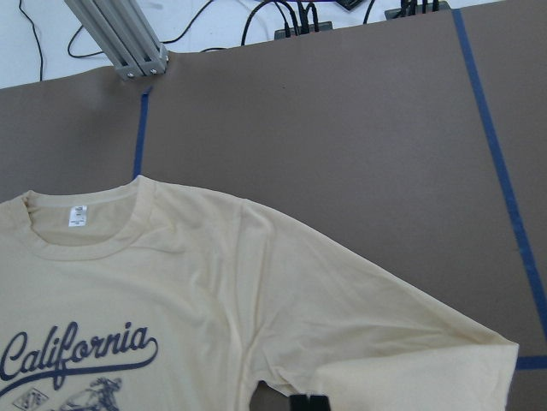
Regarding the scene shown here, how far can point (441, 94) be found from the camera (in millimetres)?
440

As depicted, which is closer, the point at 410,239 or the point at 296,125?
the point at 410,239

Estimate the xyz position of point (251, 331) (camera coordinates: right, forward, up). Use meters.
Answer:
(-0.022, 0.379, -0.122)

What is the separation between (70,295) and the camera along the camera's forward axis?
0.430 metres

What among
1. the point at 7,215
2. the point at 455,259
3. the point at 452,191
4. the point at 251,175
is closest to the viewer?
the point at 455,259

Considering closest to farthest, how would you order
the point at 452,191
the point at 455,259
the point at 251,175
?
the point at 455,259 → the point at 452,191 → the point at 251,175

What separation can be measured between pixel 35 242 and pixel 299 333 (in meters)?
0.328

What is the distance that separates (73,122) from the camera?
0.531 metres

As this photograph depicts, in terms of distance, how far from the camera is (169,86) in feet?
1.716

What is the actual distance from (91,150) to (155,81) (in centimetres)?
12.4

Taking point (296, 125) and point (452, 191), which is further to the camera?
point (296, 125)

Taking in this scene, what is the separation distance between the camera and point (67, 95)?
0.553 metres

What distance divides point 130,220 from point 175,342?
15.1 cm

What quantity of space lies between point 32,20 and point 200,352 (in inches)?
31.51

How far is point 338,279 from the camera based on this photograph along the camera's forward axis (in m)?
0.383

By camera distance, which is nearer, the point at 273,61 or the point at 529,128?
the point at 529,128

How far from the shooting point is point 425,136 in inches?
16.69

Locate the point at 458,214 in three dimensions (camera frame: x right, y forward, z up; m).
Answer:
(0.179, 0.385, -0.010)

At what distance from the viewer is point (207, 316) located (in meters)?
0.392

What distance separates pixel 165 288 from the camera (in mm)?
413

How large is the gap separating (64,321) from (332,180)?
322mm

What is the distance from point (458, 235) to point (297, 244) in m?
0.155

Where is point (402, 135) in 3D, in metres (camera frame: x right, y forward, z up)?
(0.139, 0.430, 0.074)
